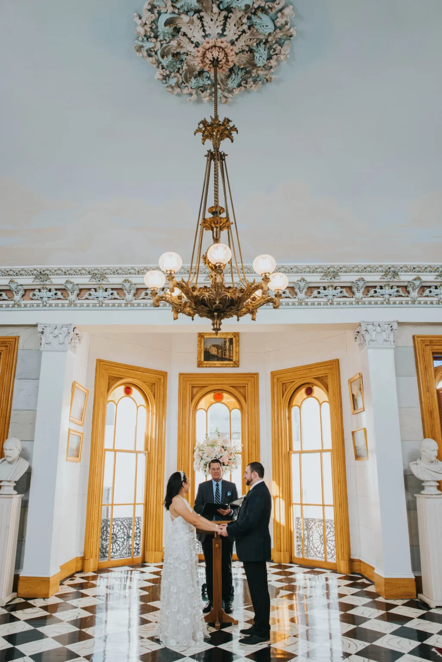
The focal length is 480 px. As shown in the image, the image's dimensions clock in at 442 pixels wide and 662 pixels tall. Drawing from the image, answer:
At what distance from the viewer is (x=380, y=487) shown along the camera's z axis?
6.22m

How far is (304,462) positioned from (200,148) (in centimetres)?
573

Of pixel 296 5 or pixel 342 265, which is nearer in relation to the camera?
pixel 296 5

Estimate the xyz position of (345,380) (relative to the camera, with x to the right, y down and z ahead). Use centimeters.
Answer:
(212, 85, 810)

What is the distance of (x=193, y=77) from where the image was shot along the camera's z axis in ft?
16.9

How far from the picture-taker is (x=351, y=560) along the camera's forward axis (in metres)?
7.53

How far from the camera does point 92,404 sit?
323 inches

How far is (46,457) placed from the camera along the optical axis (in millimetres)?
6438

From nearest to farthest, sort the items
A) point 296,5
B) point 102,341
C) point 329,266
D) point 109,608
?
point 296,5 → point 109,608 → point 329,266 → point 102,341

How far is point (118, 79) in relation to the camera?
5.19 m

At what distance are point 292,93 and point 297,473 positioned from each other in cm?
632

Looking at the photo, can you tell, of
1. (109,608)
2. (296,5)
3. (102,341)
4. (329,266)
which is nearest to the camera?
(296,5)

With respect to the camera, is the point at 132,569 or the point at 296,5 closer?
the point at 296,5

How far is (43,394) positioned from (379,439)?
4.64 metres

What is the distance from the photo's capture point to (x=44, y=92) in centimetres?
527

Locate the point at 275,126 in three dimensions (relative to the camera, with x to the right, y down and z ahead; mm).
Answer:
(639, -2416, 5633)

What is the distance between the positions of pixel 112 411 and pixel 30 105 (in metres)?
5.23

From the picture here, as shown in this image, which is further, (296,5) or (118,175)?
(118,175)

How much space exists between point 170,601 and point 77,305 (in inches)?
166

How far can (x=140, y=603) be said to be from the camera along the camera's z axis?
568cm

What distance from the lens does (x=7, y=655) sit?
13.4 ft

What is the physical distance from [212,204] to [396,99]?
261 centimetres

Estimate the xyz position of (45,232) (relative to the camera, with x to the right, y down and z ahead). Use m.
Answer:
(-2.45, -1.37, 6.66)
